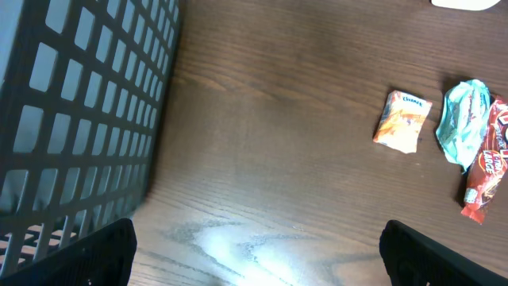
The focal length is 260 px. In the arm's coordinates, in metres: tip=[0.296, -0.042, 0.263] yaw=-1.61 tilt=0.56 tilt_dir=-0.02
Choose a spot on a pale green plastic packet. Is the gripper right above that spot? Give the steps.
Pale green plastic packet: pixel (461, 130)
Where the gripper would land: (256, 188)
Error right in the image: about 0.262 m
Error up in the image: about 0.077 m
Image right, in the arm's axes = (cos(yaw), sin(yaw)) = (cos(-1.61), sin(-1.61)) = (-0.039, -0.999)
Image up, in the arm's axes = (-sin(yaw), cos(yaw)) = (0.999, -0.039)
Move = error right * image right + error up * image up = 0.262 * (-0.039, -0.999) + 0.077 * (0.999, -0.039) = (0.067, -0.265) m
Target = tip + move = (0.296, -0.042) + (0.067, -0.265) = (0.363, -0.307) m
Distance to move = sqrt(0.067^2 + (-0.265)^2) = 0.273 m
Lined up (within 0.02 m)? 0.273 >= 0.02, so no
